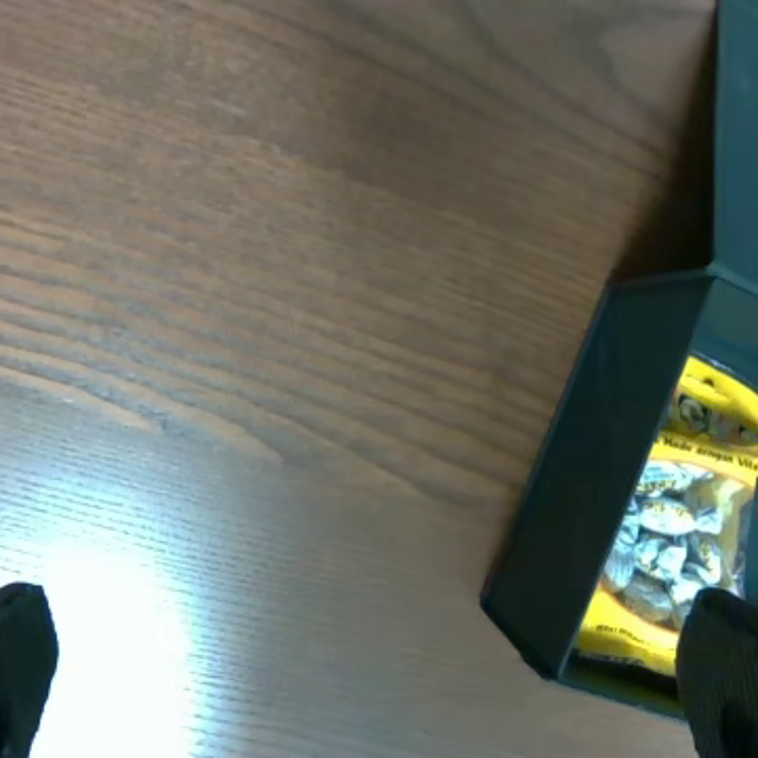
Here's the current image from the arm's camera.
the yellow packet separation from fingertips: 283 millimeters.
